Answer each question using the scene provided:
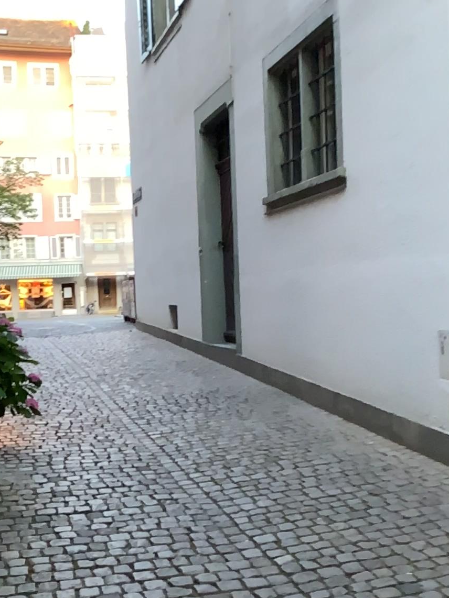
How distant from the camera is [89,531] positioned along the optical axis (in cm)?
400

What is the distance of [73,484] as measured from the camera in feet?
15.7

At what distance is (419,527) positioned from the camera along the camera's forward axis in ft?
12.9

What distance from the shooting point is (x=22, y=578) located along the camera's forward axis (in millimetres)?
3405

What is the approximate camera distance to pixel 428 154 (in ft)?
16.0

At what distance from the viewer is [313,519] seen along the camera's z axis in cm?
414
